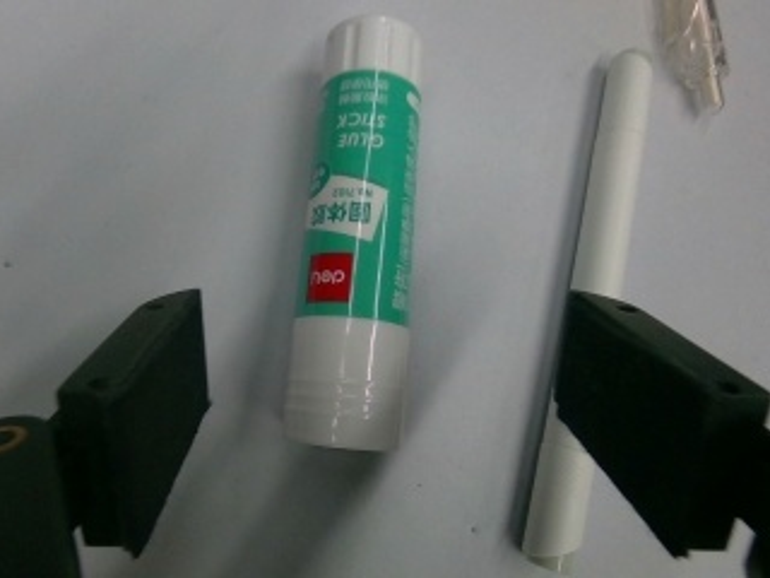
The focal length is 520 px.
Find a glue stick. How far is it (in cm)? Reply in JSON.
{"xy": [357, 242], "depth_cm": 11.3}
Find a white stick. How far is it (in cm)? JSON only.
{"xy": [605, 242], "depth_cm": 14.3}
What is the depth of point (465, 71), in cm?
15.7
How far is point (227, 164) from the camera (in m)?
0.14
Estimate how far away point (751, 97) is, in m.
0.18
